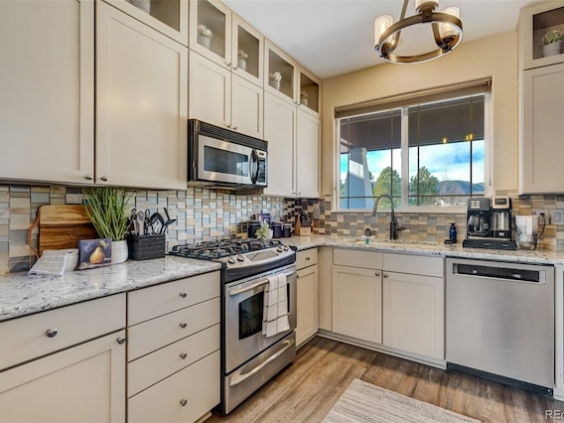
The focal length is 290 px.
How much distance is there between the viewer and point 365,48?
2.66 m

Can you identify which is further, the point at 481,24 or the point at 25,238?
the point at 481,24

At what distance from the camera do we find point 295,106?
9.60ft

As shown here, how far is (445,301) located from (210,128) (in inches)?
83.2

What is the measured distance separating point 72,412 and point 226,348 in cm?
75

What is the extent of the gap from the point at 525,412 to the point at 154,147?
8.91 ft

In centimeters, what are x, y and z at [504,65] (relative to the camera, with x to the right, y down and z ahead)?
(187, -122, 239)

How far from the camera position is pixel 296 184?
295 cm

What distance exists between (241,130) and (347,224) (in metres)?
1.59

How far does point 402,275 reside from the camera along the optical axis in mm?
2329

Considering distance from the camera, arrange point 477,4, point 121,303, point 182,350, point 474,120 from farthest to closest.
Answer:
point 474,120 → point 477,4 → point 182,350 → point 121,303

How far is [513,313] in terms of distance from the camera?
1922mm

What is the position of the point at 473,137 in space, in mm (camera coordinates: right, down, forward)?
(1740, -673, 2613)

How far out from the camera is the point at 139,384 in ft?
4.39

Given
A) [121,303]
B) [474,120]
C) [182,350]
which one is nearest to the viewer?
[121,303]

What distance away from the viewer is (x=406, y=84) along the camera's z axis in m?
2.82

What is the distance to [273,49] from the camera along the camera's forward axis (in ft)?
8.66

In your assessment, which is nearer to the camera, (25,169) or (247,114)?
(25,169)

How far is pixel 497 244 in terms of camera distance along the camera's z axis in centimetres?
216

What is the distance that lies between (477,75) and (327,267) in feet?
7.03

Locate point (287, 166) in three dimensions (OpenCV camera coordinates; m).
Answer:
(0.06, -0.43, 2.82)

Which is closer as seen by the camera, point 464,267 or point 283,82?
point 464,267

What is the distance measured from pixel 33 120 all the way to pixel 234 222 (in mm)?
1631
